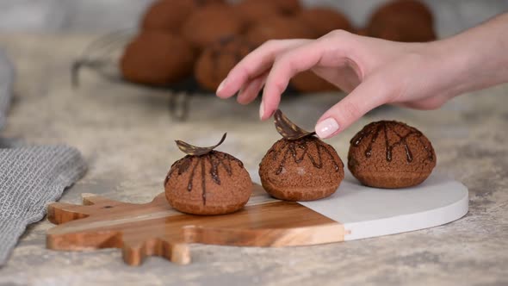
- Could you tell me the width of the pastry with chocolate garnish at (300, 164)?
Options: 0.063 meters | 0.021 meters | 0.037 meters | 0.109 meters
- 0.063 meters
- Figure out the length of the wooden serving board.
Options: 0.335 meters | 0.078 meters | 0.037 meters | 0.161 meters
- 0.335 meters
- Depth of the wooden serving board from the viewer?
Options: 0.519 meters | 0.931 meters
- 0.931 meters
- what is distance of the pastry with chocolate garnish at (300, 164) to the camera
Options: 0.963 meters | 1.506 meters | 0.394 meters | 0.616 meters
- 0.963 meters
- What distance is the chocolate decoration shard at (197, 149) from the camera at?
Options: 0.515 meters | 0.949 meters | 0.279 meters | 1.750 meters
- 0.949 meters
